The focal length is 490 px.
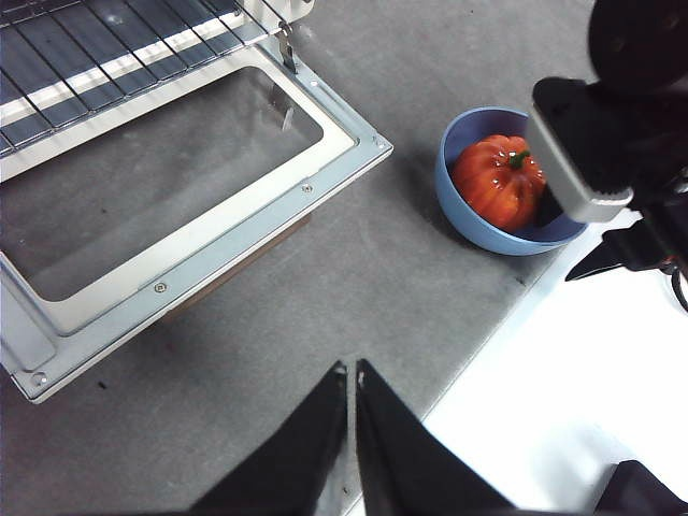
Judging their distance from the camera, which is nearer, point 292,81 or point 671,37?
point 671,37

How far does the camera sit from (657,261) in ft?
0.96

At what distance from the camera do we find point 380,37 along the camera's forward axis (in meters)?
0.52

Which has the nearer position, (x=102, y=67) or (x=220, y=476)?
(x=220, y=476)

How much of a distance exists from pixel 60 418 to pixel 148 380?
5.0 centimetres

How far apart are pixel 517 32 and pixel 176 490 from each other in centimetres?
58.5

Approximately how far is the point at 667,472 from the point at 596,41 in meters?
0.33

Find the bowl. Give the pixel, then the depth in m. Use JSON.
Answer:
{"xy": [473, 220], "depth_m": 0.376}

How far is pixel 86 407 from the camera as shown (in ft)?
0.95

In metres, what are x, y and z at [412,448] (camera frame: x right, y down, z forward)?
(0.010, 0.031, 0.079)

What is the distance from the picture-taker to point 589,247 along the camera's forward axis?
1.496ft

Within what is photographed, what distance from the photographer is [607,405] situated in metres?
0.38

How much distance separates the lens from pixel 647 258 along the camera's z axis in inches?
11.64

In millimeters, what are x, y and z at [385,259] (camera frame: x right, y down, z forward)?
(27, 1, 393)

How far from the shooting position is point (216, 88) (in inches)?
16.83

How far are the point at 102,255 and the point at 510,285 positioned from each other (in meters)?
0.31

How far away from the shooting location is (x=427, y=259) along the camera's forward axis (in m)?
0.40

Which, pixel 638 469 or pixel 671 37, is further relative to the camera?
pixel 638 469
